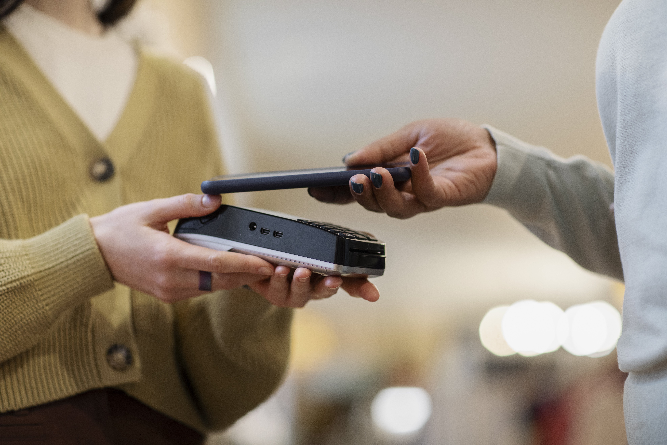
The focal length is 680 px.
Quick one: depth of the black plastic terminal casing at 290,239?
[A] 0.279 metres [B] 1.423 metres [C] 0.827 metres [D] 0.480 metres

D

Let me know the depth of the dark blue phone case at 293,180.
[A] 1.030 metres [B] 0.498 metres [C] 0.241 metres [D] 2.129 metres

B

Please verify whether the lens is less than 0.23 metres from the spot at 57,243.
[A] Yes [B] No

B

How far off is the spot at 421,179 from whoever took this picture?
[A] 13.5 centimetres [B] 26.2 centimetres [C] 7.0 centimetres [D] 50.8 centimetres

D

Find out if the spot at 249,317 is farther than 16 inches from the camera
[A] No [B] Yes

B

